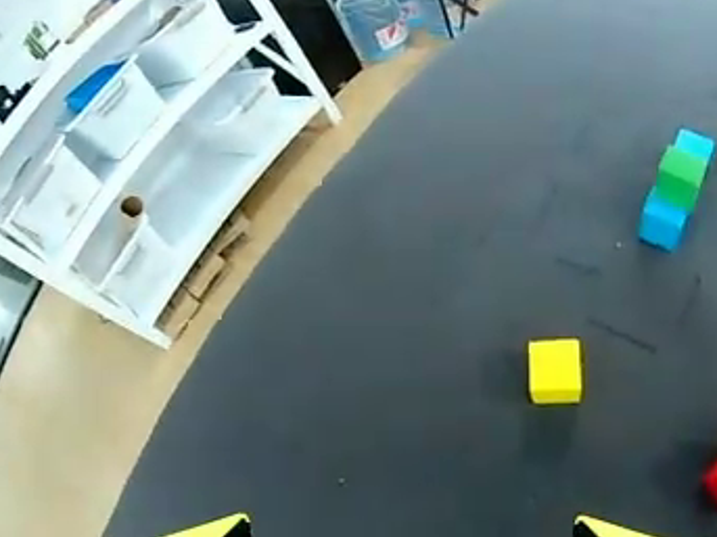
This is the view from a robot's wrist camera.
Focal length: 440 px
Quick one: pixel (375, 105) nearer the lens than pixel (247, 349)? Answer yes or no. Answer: No.
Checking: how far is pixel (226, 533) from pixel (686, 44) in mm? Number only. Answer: 612
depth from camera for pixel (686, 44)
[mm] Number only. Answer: 372
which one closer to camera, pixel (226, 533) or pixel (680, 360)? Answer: pixel (226, 533)
